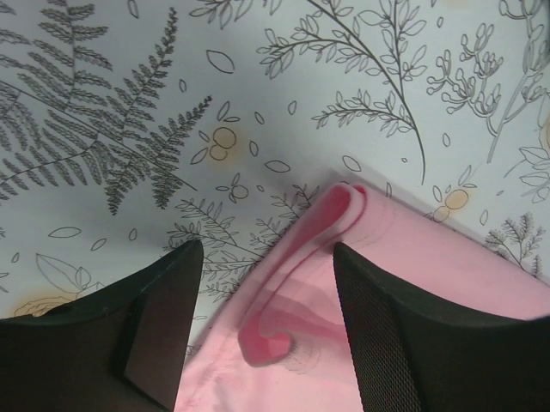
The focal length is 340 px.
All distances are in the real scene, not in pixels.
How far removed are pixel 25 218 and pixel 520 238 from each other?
0.800ft

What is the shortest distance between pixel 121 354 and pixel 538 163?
192 mm

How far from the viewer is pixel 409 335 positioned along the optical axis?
0.068 meters

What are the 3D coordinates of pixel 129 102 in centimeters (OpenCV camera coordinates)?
(-4.7, -3.6, 11.4)

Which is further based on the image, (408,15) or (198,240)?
(198,240)

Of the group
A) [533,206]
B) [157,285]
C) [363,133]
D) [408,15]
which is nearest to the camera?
[157,285]

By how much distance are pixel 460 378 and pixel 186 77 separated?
110 millimetres

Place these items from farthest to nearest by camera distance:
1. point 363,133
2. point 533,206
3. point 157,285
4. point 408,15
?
point 533,206
point 363,133
point 408,15
point 157,285

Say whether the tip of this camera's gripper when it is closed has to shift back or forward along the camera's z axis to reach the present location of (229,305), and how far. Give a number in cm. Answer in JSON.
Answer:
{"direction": "forward", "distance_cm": 2.4}

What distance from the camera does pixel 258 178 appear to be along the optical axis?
13.8 centimetres

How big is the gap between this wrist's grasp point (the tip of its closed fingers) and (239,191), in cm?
2.9

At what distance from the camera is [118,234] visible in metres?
0.141

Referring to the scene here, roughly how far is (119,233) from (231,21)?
93 mm

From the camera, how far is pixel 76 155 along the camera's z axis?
0.395 ft

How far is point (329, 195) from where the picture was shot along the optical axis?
145 mm

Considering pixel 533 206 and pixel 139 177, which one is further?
pixel 533 206

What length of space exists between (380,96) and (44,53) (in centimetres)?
11.5

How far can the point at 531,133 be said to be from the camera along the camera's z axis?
150mm

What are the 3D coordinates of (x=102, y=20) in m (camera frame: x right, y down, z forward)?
(-0.050, -0.057, 0.100)

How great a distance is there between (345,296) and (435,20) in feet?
0.340

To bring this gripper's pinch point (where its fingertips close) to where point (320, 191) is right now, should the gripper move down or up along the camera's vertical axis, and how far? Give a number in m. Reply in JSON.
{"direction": "up", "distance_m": 0.026}

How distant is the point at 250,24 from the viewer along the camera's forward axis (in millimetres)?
108

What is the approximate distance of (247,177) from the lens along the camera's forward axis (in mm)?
137

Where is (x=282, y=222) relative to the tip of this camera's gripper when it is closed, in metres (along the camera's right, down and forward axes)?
(0.008, -0.012, 0.003)

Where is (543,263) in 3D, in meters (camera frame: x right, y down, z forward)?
(0.169, 0.033, 0.204)

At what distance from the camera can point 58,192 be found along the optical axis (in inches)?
4.98
